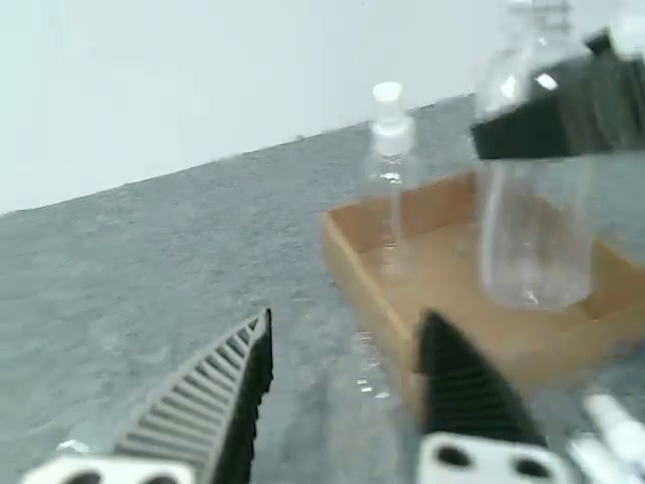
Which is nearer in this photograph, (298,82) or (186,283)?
(186,283)

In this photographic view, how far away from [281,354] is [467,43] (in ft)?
1.55

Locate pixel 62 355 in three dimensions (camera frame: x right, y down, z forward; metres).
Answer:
(-0.180, 0.076, 0.318)

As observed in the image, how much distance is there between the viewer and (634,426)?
23.1cm

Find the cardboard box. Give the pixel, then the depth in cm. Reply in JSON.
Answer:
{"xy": [368, 277], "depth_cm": 27.5}

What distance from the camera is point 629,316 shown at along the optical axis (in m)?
0.26

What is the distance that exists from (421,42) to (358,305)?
0.39 meters

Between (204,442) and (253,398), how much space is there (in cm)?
2.3

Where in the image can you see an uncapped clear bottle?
[368, 368]

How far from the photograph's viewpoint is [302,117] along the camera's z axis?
538 millimetres

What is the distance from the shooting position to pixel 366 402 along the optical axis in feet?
0.89

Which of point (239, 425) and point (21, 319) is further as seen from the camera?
point (21, 319)

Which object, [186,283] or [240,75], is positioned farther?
[240,75]

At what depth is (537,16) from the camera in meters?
0.15

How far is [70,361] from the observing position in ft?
1.03

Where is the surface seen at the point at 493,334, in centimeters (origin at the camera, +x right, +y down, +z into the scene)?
(11.3, 5.8, 30.1)

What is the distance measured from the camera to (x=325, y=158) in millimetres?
508

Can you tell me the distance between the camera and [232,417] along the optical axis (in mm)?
86

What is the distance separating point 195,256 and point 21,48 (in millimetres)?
232
